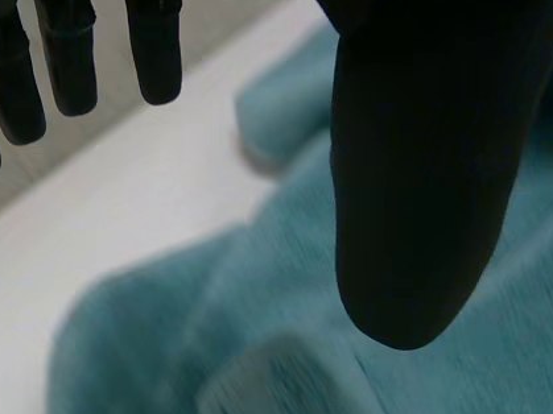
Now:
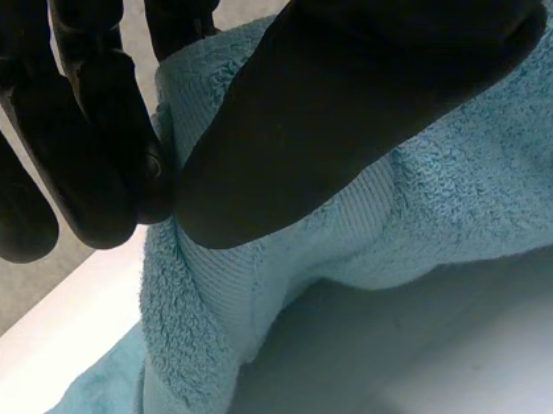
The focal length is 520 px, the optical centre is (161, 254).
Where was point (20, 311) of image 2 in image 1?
out of view
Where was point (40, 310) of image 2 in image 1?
out of view
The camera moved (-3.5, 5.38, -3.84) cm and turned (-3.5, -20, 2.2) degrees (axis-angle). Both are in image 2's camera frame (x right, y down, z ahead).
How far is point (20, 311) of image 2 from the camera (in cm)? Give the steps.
Same point in image 1: out of view, so can't triangulate
Estimated depth ≈ 75.4 cm
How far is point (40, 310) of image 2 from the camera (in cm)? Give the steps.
Same point in image 1: out of view, so can't triangulate
Estimated depth ≈ 72.0 cm
